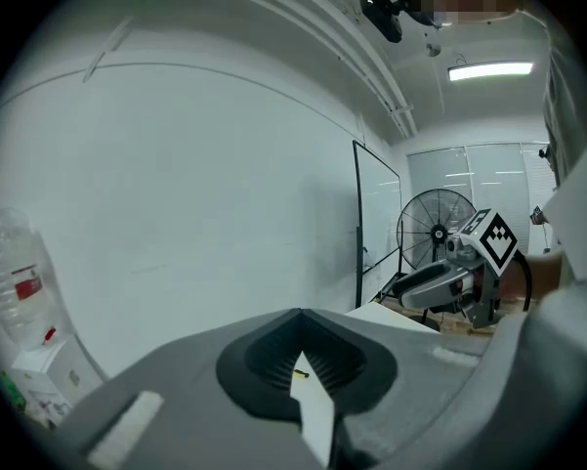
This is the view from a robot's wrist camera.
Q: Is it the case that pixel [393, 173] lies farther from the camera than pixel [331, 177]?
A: yes
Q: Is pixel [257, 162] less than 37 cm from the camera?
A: no
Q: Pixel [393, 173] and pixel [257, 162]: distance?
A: 142.0 cm
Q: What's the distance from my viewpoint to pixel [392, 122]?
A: 207.7 cm
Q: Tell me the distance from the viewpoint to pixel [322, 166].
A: 106.6 cm
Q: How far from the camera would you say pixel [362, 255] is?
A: 86.6 cm
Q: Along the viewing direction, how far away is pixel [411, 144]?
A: 193.5 cm
